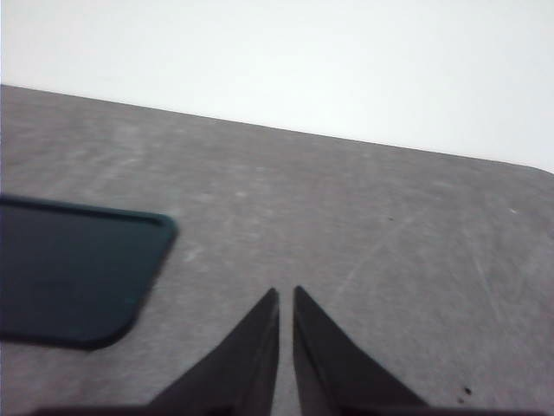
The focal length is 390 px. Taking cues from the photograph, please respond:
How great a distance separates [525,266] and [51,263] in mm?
469

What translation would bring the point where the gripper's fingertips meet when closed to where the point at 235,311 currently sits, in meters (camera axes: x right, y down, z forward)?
(-0.039, 0.052, 0.183)

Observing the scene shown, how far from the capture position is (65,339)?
10.02 inches

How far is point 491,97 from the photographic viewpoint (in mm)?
675

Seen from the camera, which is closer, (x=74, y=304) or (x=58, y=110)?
(x=74, y=304)

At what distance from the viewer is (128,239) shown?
1.171ft

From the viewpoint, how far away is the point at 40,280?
29.7cm

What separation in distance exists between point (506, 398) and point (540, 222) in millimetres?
348

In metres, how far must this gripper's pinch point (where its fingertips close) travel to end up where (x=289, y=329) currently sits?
0.186

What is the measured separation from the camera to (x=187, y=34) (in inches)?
25.47

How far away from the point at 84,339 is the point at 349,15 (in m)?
0.587

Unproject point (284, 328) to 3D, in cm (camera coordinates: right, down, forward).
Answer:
(0.0, 9.2, 29.9)

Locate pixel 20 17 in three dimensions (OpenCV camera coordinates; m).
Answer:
(-0.436, -0.313, 0.642)

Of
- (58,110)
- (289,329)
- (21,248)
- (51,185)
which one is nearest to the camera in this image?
(289,329)

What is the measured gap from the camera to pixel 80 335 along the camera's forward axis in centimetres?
25.9

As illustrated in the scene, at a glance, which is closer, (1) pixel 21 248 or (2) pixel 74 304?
(2) pixel 74 304

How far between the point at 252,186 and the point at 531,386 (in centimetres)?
34.7

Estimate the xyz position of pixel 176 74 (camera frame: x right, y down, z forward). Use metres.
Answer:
(-0.186, -0.229, 0.677)

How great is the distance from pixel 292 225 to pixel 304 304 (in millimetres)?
324

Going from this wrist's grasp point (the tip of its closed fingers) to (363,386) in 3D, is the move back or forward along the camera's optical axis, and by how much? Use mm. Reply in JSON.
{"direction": "back", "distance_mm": 52}

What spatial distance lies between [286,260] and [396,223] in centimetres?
16.9

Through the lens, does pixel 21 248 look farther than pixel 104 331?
Yes

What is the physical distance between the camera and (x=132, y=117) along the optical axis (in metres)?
0.652

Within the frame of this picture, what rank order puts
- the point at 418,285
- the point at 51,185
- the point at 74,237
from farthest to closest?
the point at 51,185, the point at 418,285, the point at 74,237

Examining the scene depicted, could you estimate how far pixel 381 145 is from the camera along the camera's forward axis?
729 mm

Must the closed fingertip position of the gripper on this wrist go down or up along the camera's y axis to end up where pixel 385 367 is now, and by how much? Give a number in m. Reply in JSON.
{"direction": "down", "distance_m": 0.086}

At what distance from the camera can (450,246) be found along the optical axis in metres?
0.445
